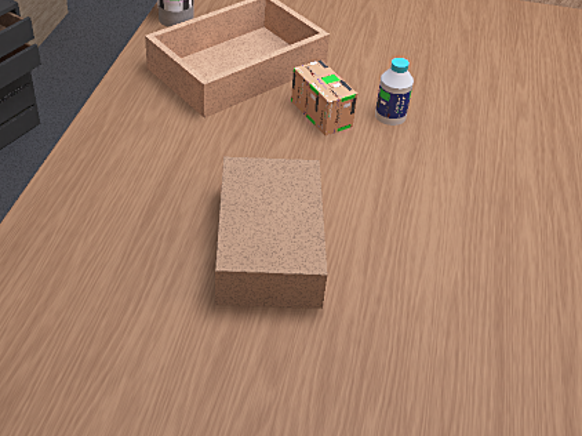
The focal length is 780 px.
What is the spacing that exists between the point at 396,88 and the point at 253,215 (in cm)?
41.0

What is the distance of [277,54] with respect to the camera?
1459 millimetres

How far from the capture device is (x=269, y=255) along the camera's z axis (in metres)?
1.096

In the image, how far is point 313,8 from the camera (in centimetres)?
173.6

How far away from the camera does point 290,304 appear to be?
1122 mm

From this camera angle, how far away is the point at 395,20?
1.721 m

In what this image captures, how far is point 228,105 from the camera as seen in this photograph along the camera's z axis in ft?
4.759

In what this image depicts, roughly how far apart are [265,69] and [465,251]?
51.2 cm

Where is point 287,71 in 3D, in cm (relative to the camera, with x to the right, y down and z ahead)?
(-0.6, -28.5, 150.4)

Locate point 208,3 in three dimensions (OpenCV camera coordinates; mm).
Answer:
(-184, -483, 1727)

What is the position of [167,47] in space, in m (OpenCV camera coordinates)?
(-0.233, -0.323, 1.454)

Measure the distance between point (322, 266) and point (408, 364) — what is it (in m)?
0.173

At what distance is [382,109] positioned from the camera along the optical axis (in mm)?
1432

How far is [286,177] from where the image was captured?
1.215 meters

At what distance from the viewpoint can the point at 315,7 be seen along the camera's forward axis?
1.740m
